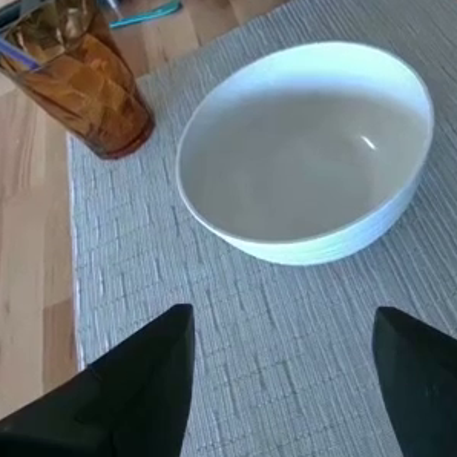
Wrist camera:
Operator: Is more or less of the cup found on the photo's left half than on its right half?
Robot: more
Operator: Which of the image's two halves, left or right, should you print if you want the part of the white bowl seen at <307, 140> out of the print?
Robot: left
Operator: Going by the picture, should the cup be shifted left or right to make it less off-centre?
Robot: right
